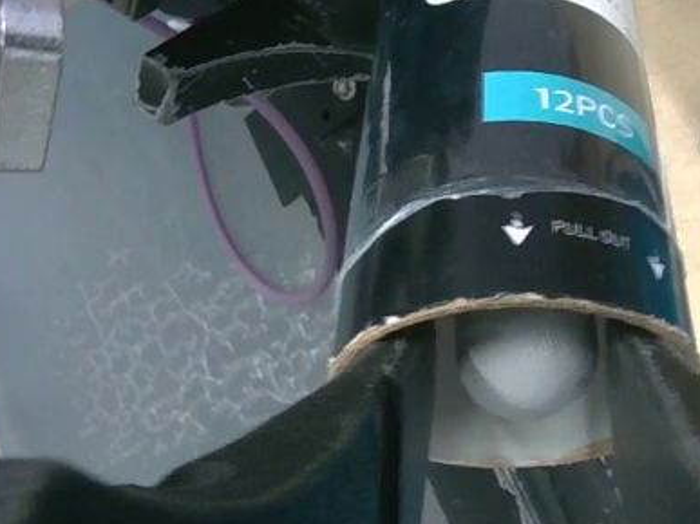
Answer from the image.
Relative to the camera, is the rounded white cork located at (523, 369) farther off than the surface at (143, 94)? No
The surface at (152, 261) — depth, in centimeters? 58.5
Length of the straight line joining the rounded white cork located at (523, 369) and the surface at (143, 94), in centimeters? 12.9
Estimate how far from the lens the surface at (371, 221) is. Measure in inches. 5.6
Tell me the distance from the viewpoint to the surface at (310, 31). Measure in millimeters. 230
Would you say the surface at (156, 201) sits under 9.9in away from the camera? No
